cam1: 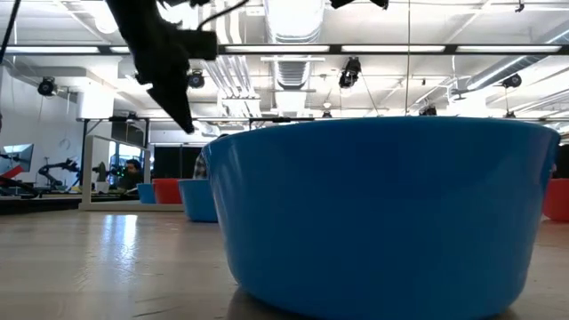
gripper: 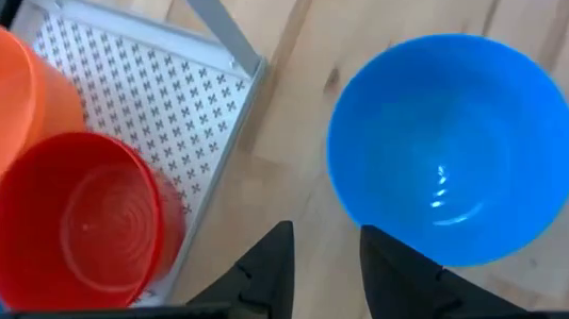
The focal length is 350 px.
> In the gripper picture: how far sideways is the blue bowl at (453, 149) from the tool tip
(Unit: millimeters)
right: 85 mm
